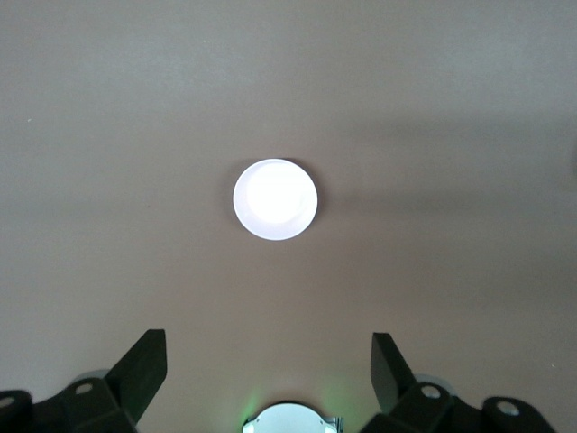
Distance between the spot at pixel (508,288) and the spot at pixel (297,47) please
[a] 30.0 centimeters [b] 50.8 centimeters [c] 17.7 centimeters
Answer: [b]
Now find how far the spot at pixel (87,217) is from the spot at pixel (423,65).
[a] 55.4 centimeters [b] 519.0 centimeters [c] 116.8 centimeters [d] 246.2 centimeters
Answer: [a]
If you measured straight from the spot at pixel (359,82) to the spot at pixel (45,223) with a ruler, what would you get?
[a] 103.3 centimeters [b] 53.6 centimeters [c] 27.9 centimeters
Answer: [b]
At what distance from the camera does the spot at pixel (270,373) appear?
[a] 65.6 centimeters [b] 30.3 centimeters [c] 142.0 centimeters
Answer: [a]
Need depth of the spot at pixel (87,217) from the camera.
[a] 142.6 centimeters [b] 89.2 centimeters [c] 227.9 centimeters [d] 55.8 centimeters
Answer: [d]
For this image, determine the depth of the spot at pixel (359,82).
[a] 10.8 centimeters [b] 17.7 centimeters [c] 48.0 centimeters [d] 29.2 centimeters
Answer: [c]
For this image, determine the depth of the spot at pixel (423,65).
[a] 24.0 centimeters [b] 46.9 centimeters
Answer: [b]
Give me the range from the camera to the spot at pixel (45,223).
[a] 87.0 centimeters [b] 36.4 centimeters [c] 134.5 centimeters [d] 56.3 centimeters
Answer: [d]
